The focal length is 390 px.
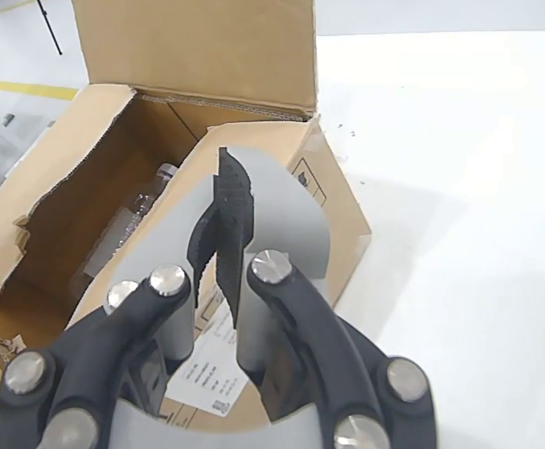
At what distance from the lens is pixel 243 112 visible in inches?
10.59

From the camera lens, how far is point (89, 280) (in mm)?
415

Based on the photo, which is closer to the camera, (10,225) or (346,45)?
(10,225)

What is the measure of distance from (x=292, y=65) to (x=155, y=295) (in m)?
0.184

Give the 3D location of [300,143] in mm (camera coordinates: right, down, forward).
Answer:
(15, -47, 228)

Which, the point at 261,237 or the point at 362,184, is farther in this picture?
the point at 362,184

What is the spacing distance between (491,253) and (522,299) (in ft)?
0.125

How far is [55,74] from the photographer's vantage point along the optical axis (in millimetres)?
2517

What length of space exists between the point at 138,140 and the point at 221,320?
0.275 metres

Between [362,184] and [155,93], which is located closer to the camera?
[155,93]

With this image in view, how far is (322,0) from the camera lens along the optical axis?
5.387 feet

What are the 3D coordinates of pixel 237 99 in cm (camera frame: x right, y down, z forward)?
(-2.6, -8.8, 26.6)

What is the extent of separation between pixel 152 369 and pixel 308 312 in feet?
0.115

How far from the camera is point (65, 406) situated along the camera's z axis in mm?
62

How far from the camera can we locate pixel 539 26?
114.0 cm

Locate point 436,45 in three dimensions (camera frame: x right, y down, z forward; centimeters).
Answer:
(18.1, -19.7, 42.4)

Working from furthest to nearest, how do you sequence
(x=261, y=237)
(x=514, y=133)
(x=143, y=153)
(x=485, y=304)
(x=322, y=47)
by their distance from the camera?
(x=322, y=47), (x=143, y=153), (x=514, y=133), (x=485, y=304), (x=261, y=237)

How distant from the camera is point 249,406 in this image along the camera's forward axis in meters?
0.248

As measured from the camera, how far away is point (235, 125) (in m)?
0.281

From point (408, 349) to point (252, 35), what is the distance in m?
0.248

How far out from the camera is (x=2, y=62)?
320.7cm

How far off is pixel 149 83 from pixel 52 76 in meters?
2.803

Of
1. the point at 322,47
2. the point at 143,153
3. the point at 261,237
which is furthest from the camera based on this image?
the point at 322,47
